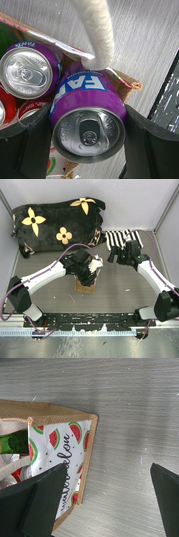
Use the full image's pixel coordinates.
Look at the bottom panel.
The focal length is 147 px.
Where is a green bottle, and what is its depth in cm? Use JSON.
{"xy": [11, 443], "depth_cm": 19.4}
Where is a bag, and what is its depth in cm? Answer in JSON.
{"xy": [75, 458], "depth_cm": 28.5}
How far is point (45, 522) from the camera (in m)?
0.102
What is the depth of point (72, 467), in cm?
27.8
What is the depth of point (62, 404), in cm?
34.1
